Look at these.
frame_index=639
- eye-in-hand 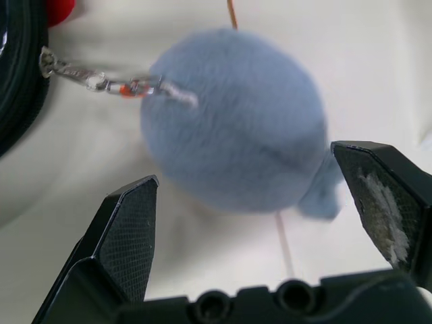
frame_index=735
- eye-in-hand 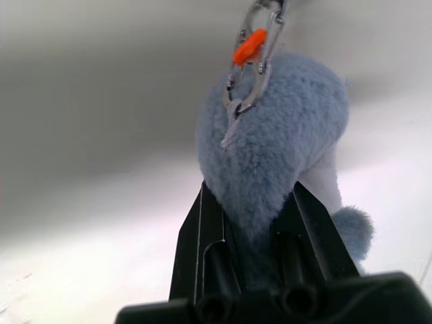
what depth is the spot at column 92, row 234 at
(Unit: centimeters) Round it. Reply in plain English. Close to 12 cm.
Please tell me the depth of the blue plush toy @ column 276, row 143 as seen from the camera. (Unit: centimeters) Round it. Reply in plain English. Around 7 cm.
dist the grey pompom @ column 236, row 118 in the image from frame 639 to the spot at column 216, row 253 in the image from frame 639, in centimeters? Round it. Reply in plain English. Close to 8 cm.
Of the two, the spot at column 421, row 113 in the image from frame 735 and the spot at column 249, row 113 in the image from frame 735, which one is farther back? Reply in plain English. The spot at column 421, row 113 in the image from frame 735, it's more distant.
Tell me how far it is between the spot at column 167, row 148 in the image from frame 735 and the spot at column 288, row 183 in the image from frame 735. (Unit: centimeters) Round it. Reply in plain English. Just about 5 cm.
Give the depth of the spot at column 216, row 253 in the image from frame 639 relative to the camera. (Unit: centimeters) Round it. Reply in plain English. Approximately 15 cm.
